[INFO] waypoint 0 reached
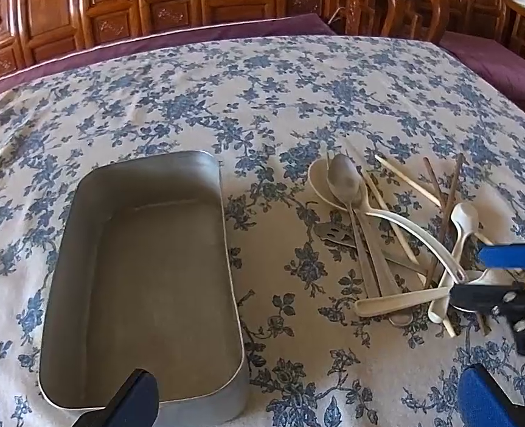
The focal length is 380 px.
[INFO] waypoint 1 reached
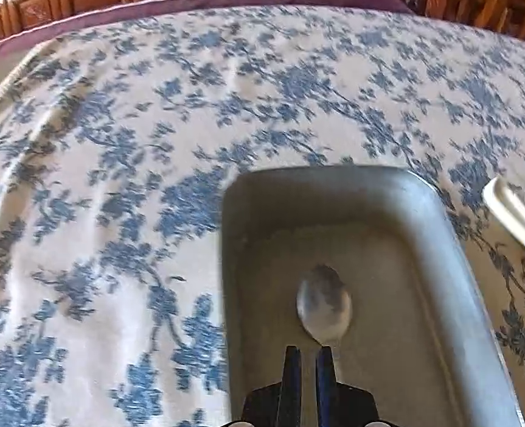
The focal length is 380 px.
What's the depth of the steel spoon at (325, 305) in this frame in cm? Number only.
20.7
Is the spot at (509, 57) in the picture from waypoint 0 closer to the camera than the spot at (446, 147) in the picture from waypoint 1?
no
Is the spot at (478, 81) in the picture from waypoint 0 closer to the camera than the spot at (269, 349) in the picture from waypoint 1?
no
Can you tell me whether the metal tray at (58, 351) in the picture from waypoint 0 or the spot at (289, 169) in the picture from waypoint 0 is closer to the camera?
metal tray at (58, 351) in the picture from waypoint 0
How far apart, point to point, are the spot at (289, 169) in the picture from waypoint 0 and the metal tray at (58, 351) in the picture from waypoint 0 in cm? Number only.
27.2
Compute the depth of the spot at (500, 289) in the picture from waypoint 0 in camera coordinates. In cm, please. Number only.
19.0
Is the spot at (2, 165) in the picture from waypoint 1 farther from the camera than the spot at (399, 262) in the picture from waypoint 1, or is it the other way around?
spot at (2, 165) in the picture from waypoint 1
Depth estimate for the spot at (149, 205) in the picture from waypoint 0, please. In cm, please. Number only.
34.1
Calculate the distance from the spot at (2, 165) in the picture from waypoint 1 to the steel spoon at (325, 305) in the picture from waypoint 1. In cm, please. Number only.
34.4
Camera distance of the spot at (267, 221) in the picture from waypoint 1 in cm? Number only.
23.3
